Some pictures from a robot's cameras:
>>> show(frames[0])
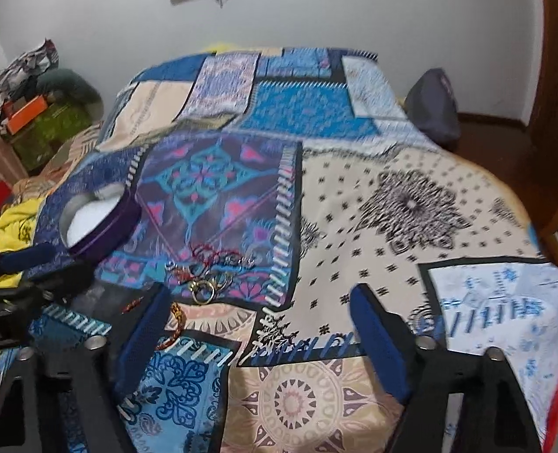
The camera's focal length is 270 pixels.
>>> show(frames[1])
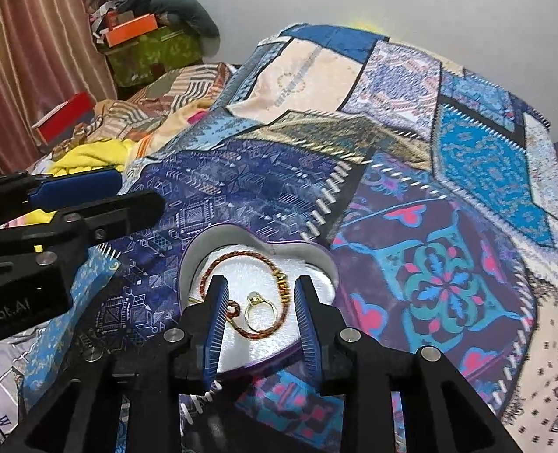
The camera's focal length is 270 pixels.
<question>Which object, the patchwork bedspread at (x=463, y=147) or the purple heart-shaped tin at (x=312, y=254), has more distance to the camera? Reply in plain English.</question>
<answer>The patchwork bedspread sits farther back.</answer>
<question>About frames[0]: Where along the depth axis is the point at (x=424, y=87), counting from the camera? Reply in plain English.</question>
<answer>Roughly 45.8 inches.</answer>
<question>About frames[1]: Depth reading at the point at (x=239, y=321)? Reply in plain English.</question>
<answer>About 6.0 inches.</answer>
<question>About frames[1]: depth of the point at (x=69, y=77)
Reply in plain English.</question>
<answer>It's 43.0 inches away.</answer>
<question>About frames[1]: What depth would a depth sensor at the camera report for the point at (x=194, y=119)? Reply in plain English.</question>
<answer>I'd say 19.8 inches.</answer>
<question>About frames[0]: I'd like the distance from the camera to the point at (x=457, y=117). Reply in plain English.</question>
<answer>I'd estimate 44.7 inches.</answer>
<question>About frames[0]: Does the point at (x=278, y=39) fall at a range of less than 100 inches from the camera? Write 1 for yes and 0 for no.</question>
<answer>1</answer>
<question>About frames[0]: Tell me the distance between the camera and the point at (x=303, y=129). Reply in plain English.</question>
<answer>Depth: 17.9 inches.</answer>
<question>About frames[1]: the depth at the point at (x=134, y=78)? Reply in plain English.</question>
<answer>I'd estimate 49.5 inches.</answer>
